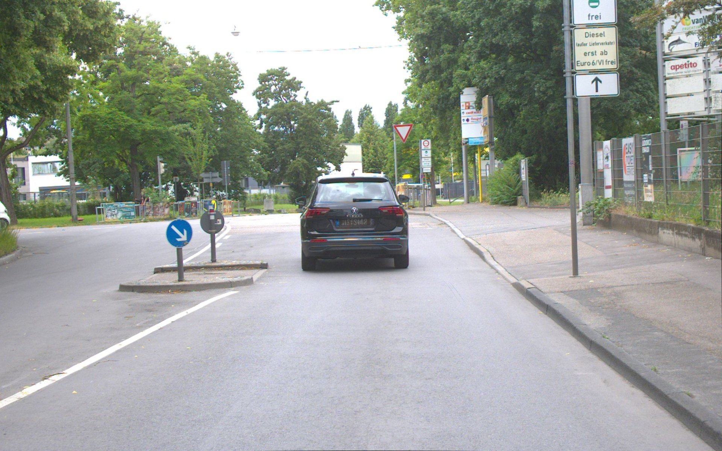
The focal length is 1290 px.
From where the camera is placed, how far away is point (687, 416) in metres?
8.16

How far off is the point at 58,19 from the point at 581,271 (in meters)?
15.6

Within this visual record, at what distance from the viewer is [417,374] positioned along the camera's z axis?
1045 cm

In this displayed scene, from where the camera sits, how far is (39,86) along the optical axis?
133ft

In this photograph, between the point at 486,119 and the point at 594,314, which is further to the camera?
the point at 486,119

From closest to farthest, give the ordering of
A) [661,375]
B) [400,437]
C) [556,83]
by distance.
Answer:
[400,437] < [661,375] < [556,83]

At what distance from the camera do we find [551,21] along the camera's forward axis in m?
41.4

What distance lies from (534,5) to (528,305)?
26965mm

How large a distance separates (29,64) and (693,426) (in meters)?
31.4

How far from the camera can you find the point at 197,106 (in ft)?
245

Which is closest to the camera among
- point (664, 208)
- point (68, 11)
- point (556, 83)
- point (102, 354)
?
point (102, 354)

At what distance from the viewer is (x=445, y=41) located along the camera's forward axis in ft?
184

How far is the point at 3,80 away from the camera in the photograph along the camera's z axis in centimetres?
3627

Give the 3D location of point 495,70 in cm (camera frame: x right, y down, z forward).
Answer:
(551, -602, 5179)

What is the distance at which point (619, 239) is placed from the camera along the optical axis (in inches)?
949

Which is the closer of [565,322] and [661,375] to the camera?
[661,375]

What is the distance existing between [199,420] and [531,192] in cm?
3670

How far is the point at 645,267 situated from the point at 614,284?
7.44 ft

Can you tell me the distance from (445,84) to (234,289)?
45.8m

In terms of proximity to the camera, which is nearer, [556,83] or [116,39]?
[116,39]

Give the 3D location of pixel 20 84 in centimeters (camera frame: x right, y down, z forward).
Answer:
(-938, -376, 3578)

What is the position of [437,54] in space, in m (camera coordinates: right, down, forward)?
(3.57, -7.51, 58.56)

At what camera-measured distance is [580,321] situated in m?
13.1
